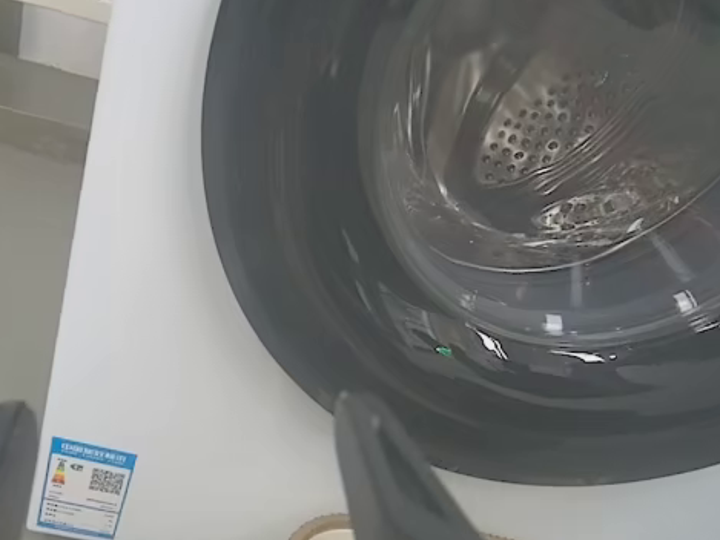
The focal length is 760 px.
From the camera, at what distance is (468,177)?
20.08 inches

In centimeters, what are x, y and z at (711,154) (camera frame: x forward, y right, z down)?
(52.9, 21.7, -7.2)

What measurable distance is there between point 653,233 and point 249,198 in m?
0.290

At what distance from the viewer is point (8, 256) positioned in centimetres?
88.9

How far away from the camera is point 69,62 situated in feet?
3.960

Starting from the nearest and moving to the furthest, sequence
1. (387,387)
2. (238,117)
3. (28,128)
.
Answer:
(238,117)
(387,387)
(28,128)

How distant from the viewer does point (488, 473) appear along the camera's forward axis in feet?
1.768

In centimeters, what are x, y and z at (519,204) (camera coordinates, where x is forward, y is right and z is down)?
(52.9, 10.2, -4.2)

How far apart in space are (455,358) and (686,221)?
0.607 feet

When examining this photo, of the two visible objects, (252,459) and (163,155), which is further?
(252,459)

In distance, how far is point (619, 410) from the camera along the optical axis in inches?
20.75

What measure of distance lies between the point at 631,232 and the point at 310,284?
235 millimetres

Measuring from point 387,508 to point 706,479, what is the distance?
2.035 feet

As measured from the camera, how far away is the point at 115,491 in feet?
1.819

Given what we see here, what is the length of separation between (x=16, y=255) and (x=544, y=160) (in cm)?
67.0

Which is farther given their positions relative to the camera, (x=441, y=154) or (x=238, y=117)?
(x=441, y=154)

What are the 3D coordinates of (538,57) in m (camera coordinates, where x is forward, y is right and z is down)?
(0.477, 0.102, -0.124)

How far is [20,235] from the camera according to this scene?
37.02 inches

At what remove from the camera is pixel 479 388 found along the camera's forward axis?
1.658 feet

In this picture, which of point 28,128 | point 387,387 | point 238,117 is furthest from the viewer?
point 28,128

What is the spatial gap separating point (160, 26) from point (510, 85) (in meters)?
0.215

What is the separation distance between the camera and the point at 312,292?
45.2 cm

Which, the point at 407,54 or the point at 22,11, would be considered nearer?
the point at 407,54
